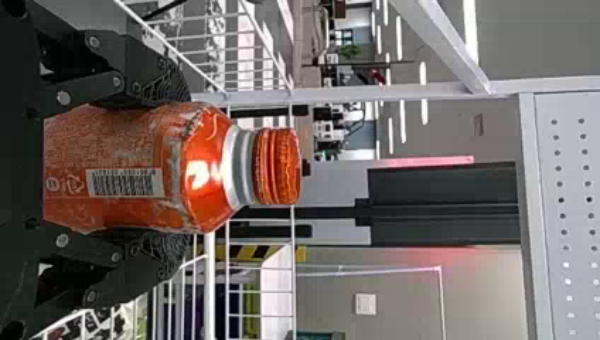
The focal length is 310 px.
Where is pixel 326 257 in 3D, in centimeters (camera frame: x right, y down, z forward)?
(16.8, 57.1, 198.1)

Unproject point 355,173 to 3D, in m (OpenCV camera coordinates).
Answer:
(0.358, 0.031, 1.973)

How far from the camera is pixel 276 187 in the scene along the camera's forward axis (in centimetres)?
13.4

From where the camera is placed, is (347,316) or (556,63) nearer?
(347,316)

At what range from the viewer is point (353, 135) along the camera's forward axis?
8.03m

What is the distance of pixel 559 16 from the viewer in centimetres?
233.0

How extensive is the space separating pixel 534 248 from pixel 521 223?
27 millimetres

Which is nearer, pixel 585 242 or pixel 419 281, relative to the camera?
pixel 585 242

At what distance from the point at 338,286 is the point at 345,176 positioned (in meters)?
0.70

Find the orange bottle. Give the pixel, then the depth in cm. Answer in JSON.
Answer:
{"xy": [142, 152], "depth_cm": 12.5}

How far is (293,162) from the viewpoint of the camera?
0.14 m

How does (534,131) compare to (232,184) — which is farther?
(534,131)

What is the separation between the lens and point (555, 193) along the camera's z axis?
308 millimetres

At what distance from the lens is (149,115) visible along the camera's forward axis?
137mm

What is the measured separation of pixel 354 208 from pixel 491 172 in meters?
0.55

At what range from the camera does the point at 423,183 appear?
1240 mm

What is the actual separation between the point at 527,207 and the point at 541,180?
31 mm

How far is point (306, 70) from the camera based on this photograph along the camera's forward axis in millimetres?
6523
